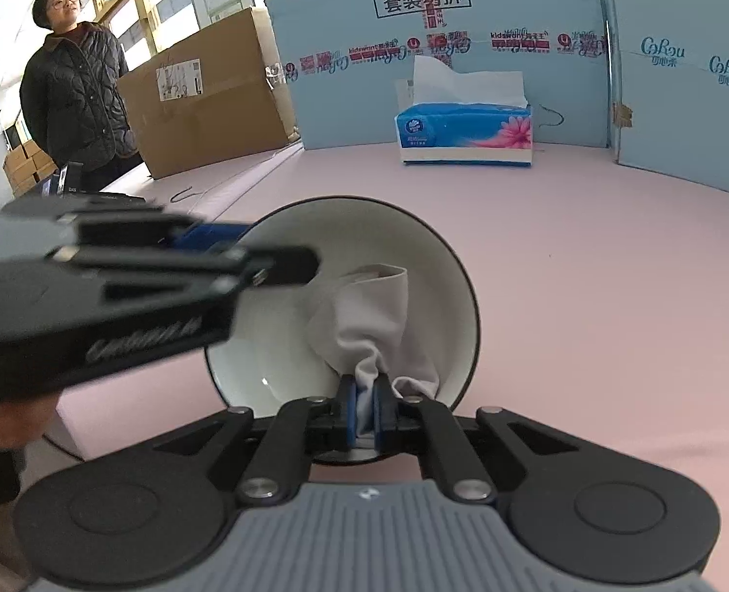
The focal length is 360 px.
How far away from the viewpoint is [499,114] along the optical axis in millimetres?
326

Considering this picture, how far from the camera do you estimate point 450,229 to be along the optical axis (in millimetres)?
282

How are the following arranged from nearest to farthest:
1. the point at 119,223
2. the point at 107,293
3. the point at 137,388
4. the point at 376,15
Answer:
the point at 107,293, the point at 119,223, the point at 137,388, the point at 376,15

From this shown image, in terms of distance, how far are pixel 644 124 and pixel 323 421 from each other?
1.424 feet

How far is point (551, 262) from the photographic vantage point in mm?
226

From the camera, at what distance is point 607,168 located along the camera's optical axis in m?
0.33

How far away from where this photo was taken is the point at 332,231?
146 millimetres

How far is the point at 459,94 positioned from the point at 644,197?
9.59 inches

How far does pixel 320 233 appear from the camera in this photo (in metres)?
0.15

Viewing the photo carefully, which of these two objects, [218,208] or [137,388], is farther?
[218,208]

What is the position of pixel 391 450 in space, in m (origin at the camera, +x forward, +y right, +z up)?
(0.096, 0.008, -0.044)

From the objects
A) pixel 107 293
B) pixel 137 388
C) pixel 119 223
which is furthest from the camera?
pixel 137 388

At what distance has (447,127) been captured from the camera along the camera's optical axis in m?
0.36

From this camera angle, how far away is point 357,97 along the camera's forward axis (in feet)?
1.54

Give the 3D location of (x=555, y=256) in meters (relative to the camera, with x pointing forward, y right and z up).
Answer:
(0.229, 0.134, 0.028)

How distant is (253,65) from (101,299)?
23.95 inches

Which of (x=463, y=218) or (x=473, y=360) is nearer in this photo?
(x=473, y=360)

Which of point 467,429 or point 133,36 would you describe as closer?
point 467,429

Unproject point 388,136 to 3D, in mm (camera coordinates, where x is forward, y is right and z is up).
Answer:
(497, 35, 235)

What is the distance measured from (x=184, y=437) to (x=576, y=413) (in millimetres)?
157

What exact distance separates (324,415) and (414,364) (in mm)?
49

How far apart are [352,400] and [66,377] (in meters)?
0.08

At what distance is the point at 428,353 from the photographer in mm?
138
